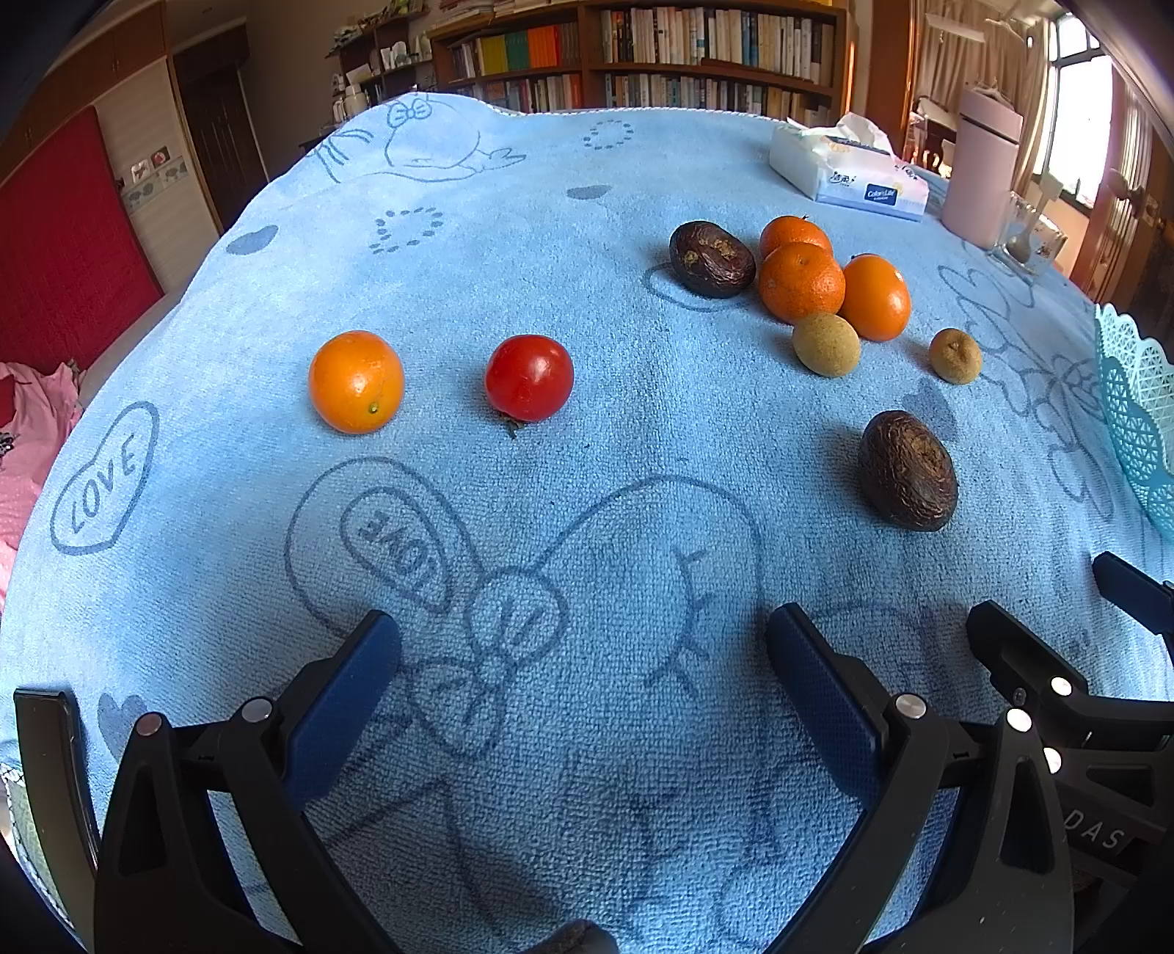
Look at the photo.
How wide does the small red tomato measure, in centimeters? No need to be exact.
3 cm

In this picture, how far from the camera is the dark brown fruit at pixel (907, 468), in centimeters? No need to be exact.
11 cm

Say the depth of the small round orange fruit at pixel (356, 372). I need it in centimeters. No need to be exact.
14 cm

